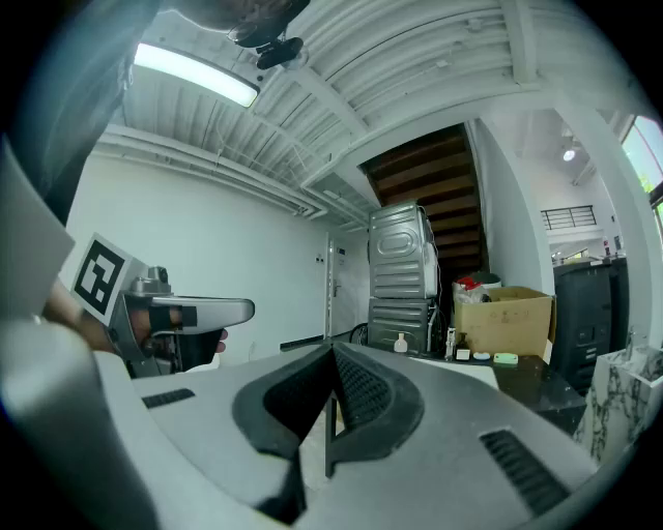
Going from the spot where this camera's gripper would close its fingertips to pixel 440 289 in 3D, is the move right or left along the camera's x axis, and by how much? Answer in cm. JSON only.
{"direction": "right", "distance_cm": 102.0}

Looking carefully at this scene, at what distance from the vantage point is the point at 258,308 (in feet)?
6.581

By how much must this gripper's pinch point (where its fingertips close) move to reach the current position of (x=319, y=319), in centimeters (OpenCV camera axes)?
(-25.4, 94.4, 268.6)

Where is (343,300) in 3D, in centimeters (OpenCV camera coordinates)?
(20.6, 75.2, 327.0)

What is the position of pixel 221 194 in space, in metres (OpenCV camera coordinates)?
(-1.532, -0.974, 1.754)

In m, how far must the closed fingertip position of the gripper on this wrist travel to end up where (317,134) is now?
2.079

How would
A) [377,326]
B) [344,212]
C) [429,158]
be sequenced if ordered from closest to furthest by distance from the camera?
1. [377,326]
2. [429,158]
3. [344,212]

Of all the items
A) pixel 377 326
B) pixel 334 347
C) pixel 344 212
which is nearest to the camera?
pixel 334 347

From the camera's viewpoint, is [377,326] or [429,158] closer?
[377,326]

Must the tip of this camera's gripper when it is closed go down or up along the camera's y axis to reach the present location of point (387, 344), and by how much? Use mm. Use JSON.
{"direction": "down", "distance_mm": 604}

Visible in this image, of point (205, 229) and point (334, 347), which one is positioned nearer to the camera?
point (334, 347)

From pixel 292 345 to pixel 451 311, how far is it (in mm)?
2301

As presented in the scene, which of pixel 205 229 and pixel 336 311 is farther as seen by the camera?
pixel 336 311

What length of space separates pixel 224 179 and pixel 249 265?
4.032 feet

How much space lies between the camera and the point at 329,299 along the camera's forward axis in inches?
117.60

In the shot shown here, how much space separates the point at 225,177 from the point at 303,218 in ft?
4.714

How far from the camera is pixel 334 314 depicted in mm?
3032

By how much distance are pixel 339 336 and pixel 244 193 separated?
10.035ft

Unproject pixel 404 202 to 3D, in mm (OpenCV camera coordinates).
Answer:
(625, -558, 1259)

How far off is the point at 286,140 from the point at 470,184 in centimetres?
222.2

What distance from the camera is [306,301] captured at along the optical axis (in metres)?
2.618

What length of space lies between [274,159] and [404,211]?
6.028 feet

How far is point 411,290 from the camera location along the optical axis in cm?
113.5

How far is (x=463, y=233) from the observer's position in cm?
189.0

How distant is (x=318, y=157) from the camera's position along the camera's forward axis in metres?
1.630

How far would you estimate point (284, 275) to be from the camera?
7.792ft

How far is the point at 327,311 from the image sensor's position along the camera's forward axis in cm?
293.2
